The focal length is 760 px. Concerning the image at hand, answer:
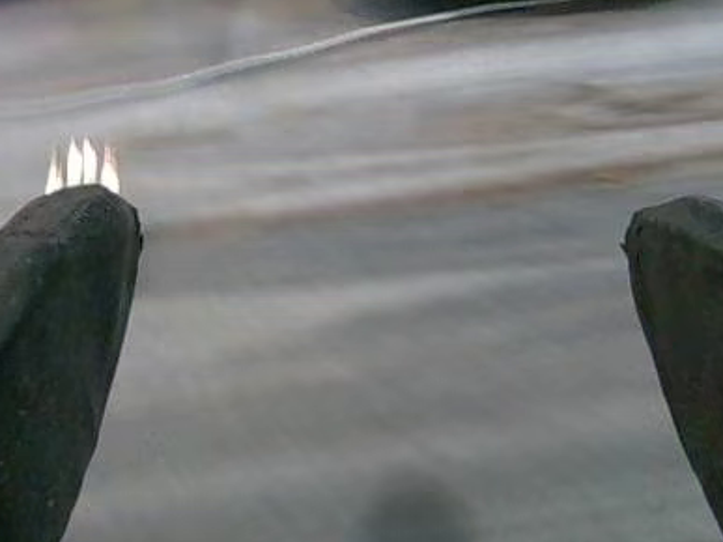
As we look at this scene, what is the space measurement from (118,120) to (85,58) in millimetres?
105

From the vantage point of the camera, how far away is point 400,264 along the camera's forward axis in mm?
216

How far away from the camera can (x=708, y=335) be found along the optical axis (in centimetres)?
8.4

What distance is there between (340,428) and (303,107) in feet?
0.612

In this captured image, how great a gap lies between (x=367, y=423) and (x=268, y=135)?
0.534 ft

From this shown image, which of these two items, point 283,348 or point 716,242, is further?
point 283,348

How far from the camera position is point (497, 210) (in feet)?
0.773

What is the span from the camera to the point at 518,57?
346 mm

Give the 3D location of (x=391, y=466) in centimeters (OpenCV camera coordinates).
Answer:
(0.6, 3.9, 15.8)

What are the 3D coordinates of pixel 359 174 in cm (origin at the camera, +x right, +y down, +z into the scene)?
(-0.1, -3.4, 26.4)

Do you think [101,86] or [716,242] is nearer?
[716,242]

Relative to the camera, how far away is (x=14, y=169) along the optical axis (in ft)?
0.974

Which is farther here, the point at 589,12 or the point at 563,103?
the point at 589,12

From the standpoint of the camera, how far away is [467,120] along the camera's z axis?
11.57 inches

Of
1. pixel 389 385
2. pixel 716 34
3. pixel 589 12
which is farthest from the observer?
pixel 589 12

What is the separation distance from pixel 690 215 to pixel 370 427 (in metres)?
0.092

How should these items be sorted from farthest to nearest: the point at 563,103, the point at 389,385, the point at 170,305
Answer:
the point at 563,103, the point at 170,305, the point at 389,385

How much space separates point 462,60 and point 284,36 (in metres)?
0.108

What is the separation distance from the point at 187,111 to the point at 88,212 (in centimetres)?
25.6

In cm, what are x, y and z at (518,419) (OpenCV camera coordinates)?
(3.3, 3.1, 16.4)

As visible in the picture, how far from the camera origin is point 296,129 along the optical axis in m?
0.301

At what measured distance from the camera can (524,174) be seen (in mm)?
254

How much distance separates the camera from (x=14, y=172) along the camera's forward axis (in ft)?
0.962
